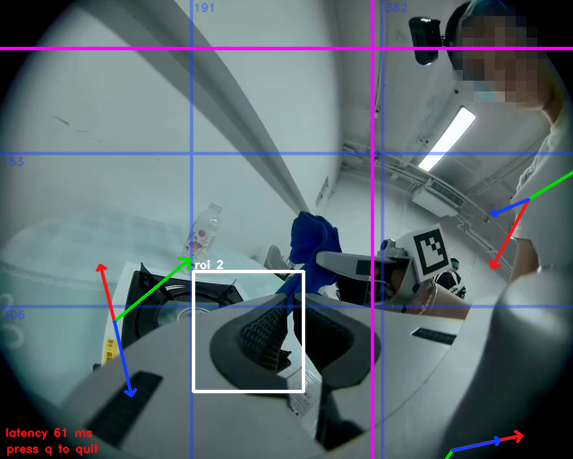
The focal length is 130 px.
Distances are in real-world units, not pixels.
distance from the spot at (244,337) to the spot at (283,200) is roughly 1.60 m
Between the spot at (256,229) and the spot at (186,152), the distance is 0.94 m.
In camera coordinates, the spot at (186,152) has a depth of 0.51 m.
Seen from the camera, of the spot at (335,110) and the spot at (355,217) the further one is the spot at (355,217).
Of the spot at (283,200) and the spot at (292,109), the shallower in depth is the spot at (292,109).
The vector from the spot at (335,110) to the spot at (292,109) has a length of 1.08 m.
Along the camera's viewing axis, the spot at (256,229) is 1.35 m out.
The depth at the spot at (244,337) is 0.05 m.
